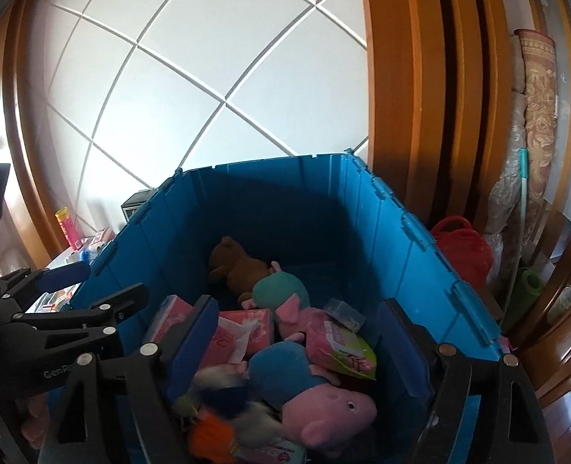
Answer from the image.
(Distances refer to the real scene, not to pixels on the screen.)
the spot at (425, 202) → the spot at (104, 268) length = 30.8 inches
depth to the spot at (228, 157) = 29.9 inches
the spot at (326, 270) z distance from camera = 24.0 inches
